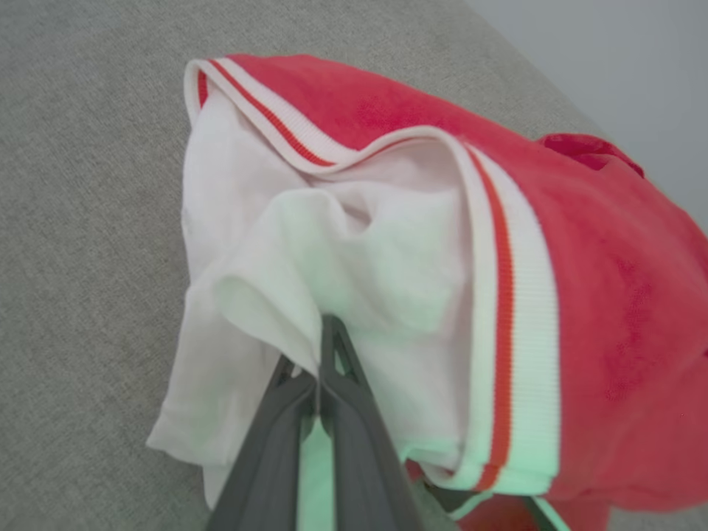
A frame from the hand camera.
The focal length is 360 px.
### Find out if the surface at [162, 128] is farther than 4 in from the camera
Yes.

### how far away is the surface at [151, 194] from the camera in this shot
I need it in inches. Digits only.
5.7

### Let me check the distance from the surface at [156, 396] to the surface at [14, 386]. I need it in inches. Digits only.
1.9

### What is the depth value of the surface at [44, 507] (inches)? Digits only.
4.1

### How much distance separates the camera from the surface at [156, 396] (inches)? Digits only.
4.8

